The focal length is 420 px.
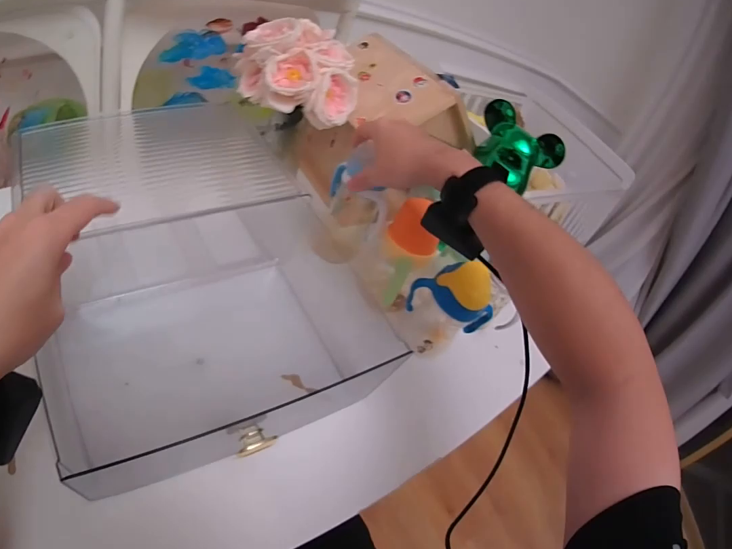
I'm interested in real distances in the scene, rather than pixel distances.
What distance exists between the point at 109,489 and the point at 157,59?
707mm

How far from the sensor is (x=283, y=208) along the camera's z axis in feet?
2.065

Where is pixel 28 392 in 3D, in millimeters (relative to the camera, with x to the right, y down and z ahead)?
(-215, 80, 197)

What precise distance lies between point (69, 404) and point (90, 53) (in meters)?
0.558

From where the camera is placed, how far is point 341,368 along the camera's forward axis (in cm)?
48.3

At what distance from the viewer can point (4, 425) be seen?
0.181 metres

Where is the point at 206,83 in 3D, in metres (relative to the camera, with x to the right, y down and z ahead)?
(-0.308, -0.396, 0.744)

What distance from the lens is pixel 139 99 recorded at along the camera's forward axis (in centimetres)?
64.1

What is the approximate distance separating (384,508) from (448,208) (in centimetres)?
94.5

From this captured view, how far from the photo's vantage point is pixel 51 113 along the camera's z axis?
52.4 cm

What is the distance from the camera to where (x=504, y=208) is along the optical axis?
339mm

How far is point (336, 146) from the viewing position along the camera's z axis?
65.2 centimetres

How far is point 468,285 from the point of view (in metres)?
0.457

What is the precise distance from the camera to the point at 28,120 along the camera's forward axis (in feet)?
1.626

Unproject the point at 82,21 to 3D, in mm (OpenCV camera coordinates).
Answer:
(-419, -412, 452)

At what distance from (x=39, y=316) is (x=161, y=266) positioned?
311 mm
